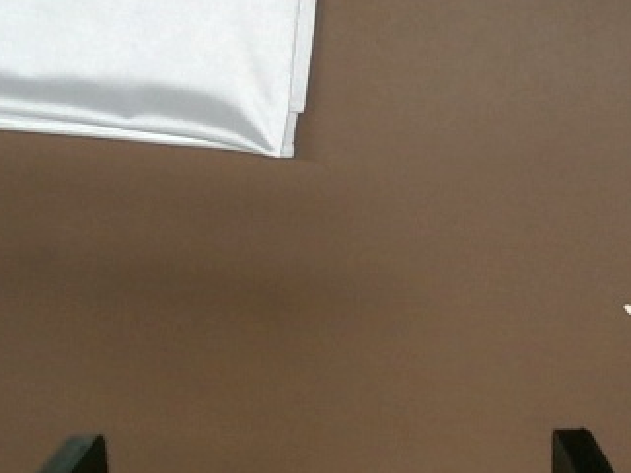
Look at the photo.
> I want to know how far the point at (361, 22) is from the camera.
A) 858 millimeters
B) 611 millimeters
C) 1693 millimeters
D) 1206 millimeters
B) 611 millimeters
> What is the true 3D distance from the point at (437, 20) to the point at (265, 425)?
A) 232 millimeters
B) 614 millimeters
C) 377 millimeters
C) 377 millimeters
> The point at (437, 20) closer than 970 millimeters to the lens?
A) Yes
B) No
A) Yes
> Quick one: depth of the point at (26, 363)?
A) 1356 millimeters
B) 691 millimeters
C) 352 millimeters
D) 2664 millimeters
B) 691 millimeters
